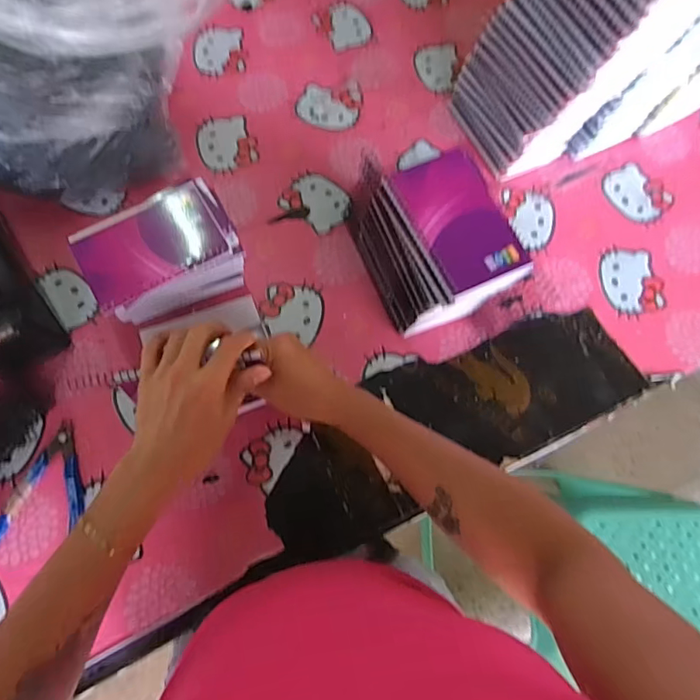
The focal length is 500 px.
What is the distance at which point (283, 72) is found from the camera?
669 mm

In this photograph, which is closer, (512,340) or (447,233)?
(447,233)

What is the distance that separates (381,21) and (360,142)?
21.8 cm

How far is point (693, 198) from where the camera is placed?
0.683 meters

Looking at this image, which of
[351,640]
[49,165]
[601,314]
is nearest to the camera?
[351,640]

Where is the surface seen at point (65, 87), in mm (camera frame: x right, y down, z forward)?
(-290, -267, 468)

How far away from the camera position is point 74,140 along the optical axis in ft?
1.659

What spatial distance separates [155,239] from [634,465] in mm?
1593

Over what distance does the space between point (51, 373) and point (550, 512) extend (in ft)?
1.608

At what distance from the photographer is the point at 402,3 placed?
2.414 ft

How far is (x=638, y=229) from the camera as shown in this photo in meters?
0.674

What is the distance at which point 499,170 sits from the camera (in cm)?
65.6

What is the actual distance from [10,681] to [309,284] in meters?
0.432

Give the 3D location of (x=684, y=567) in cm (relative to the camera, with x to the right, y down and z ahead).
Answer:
(51.4, 33.6, 86.4)

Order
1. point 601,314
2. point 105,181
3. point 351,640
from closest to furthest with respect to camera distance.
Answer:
point 351,640
point 105,181
point 601,314

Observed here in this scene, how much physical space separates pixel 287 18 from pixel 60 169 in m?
0.408

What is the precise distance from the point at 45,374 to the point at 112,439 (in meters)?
0.102

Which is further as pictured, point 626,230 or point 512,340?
point 626,230

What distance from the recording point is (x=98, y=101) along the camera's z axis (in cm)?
50.0

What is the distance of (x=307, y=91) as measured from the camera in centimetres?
66.4

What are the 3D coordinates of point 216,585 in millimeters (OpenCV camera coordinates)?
(-131, 225, 483)

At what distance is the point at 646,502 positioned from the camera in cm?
88.8

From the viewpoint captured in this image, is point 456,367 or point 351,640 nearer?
point 351,640
